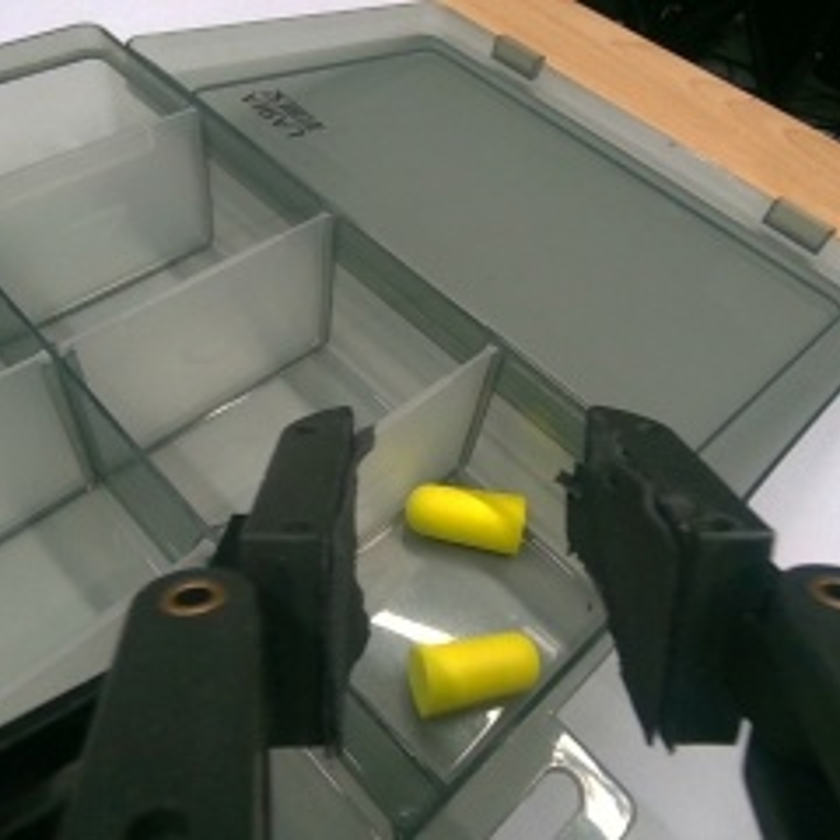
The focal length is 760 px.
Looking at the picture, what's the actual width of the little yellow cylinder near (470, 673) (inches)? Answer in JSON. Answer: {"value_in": 0.4}
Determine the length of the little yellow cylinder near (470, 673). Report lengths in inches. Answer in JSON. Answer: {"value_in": 0.9}
